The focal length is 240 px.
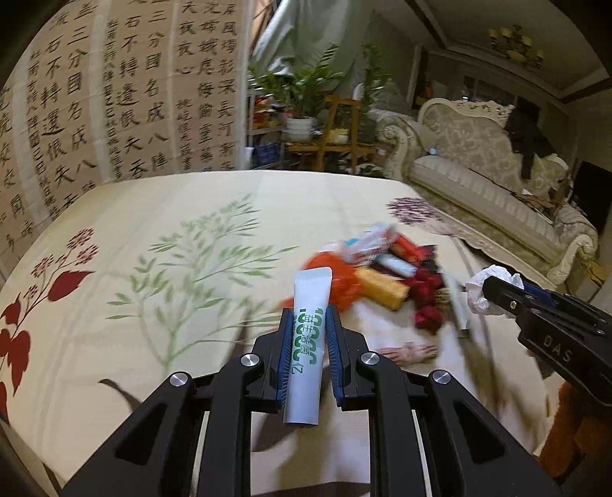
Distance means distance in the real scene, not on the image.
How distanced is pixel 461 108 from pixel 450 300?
229.9 cm

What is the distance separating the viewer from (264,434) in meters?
0.115

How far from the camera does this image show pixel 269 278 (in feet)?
0.730

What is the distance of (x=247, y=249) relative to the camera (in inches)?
9.92

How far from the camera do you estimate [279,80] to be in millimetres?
992

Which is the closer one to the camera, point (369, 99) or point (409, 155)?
point (369, 99)

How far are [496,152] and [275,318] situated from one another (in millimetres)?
2208

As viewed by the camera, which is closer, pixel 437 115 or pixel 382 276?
pixel 382 276

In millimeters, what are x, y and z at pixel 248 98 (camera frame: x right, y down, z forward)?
(-327, -868, 1038)

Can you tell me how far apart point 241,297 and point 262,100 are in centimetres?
163.3

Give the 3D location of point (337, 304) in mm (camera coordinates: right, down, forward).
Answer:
(22, 36, 175)

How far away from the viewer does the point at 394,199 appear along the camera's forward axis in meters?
0.391

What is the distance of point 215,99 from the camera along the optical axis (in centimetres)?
75.0

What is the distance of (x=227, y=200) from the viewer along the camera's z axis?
33.5 centimetres

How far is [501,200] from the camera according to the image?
1.095 metres

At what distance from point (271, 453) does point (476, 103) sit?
257.4 centimetres
